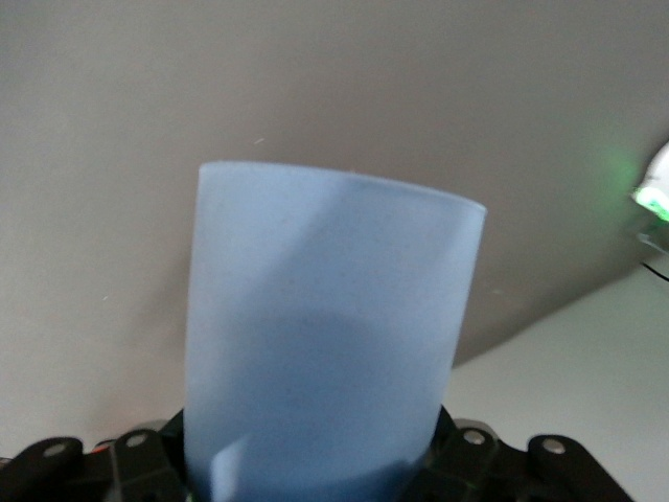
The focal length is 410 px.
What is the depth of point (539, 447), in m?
0.107
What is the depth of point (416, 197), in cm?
8.2
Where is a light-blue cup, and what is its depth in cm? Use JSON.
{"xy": [330, 276], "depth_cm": 8.2}
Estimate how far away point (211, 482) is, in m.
0.100
